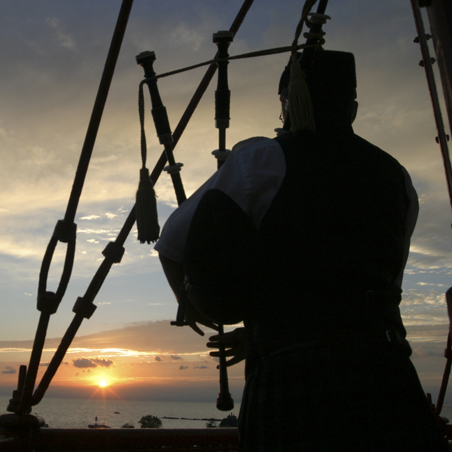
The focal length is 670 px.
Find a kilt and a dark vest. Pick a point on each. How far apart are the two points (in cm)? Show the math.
Kilt: at (336, 401), depth ≈ 145.9 cm
Dark vest: at (332, 242), depth ≈ 153.4 cm
Offset in the image plane ≈ 34.2 cm
Depth offset = 153.4 − 145.9 = 7.5 cm
Total distance = √(offset in the image plane² + depth offset²) = √(34.2² + 7.5²) = 35.0 cm
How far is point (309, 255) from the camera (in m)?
1.524
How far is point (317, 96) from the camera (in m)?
1.819
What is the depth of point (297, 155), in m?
1.639
